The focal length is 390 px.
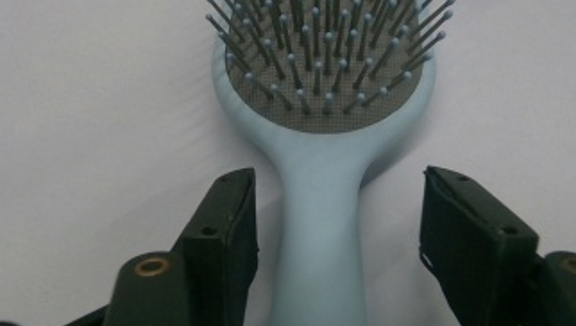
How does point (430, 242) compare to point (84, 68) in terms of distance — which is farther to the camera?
point (84, 68)

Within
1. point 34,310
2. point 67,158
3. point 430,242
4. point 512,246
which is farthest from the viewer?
point 67,158

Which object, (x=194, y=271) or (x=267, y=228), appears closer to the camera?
(x=194, y=271)

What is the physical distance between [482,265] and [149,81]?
124mm

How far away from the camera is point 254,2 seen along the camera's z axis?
10.1 centimetres

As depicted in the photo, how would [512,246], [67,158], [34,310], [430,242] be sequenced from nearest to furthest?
[512,246] < [430,242] < [34,310] < [67,158]

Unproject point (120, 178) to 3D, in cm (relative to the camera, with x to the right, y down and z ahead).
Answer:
(-5.5, 0.5, 12.8)

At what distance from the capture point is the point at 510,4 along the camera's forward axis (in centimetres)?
15.1

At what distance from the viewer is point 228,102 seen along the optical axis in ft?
0.34

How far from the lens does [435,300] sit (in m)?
0.11

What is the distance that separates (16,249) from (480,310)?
0.13 metres

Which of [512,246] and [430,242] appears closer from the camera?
[512,246]

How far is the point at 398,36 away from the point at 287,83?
0.097 ft

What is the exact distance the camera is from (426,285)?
0.11 metres

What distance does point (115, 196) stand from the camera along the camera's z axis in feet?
0.41

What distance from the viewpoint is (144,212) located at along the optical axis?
0.403 ft

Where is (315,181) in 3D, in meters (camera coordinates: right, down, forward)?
(0.007, 0.004, 0.092)

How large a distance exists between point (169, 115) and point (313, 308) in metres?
0.09

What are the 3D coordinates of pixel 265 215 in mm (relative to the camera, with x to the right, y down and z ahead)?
(-7, 16, 116)

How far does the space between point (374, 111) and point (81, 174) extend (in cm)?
9.7

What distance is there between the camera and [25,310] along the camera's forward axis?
11.2 centimetres

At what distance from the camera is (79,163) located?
131 mm
